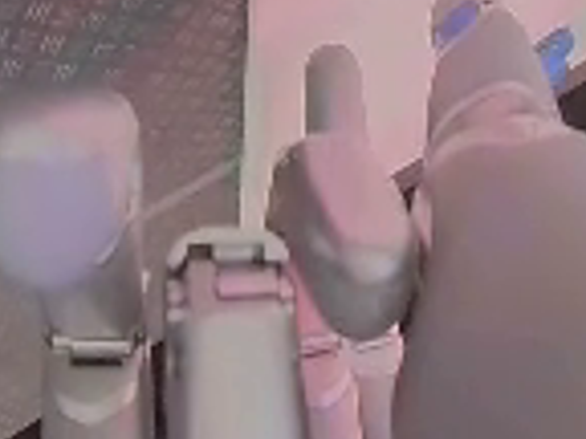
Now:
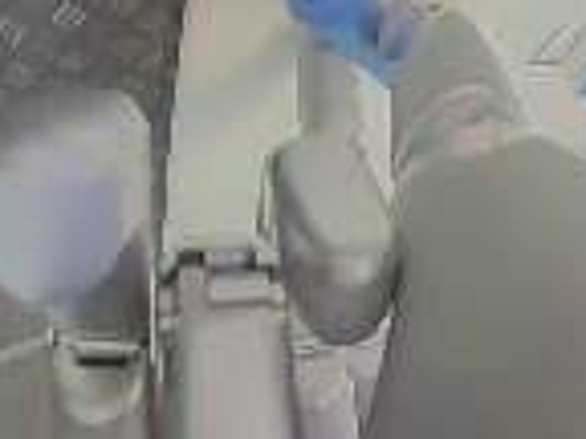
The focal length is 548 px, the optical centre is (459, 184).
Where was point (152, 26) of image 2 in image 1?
out of view
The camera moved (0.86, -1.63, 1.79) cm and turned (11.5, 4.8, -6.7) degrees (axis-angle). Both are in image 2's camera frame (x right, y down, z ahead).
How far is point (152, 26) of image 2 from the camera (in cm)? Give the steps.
Same point in image 1: out of view, so can't triangulate
Depth ≈ 10.6 cm
